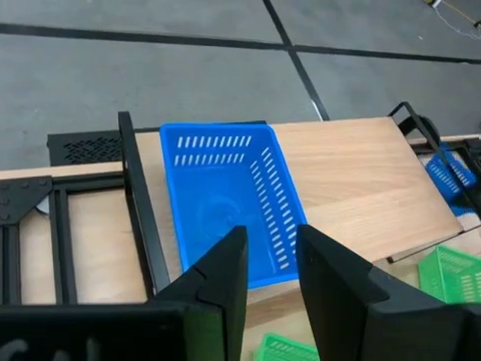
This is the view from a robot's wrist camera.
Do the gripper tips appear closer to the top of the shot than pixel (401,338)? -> yes
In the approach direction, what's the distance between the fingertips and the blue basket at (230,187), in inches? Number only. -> 8.5
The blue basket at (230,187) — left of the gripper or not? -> yes
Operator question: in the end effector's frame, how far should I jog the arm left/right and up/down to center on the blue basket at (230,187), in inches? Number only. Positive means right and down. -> -0.9, 2.4
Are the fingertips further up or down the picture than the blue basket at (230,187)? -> down
